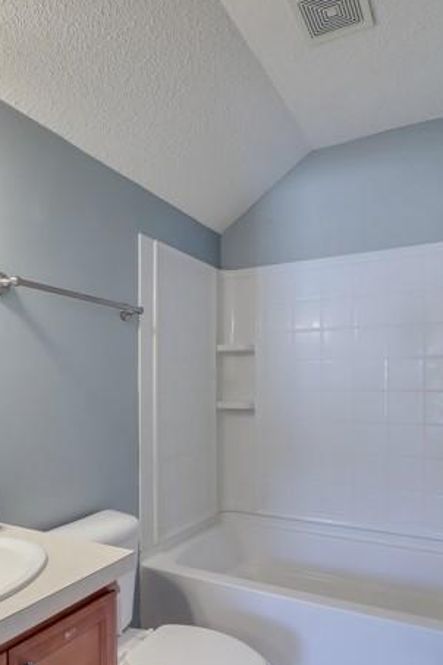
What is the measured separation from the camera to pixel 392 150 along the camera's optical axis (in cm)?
239

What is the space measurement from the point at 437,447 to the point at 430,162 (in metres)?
1.36

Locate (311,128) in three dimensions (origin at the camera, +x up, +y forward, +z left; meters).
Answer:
(0.98, 2.36, -0.44)

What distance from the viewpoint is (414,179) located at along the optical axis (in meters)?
2.33

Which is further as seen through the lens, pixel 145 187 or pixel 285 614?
pixel 145 187

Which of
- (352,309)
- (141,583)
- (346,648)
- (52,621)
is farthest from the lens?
(352,309)

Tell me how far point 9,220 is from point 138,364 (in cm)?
78

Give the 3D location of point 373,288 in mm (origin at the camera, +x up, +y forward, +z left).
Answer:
(206, 2337, -761)

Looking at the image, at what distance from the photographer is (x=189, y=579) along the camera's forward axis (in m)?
1.74

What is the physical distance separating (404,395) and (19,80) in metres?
2.00

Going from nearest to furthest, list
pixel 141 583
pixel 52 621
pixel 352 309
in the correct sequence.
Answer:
1. pixel 52 621
2. pixel 141 583
3. pixel 352 309

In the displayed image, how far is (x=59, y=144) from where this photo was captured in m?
1.65

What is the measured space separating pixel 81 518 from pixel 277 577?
1.26 metres

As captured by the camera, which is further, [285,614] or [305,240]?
[305,240]

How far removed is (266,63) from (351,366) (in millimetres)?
1381

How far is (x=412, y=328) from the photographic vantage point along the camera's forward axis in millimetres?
2236

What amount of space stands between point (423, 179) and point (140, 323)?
153 centimetres

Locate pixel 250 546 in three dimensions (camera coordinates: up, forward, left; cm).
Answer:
(-121, 241, -16)

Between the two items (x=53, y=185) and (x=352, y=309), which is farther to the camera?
(x=352, y=309)

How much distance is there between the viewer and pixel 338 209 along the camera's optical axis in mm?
2489

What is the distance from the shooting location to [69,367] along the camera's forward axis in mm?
1612

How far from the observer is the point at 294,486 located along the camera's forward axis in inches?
94.4

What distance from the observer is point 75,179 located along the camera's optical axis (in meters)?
1.71
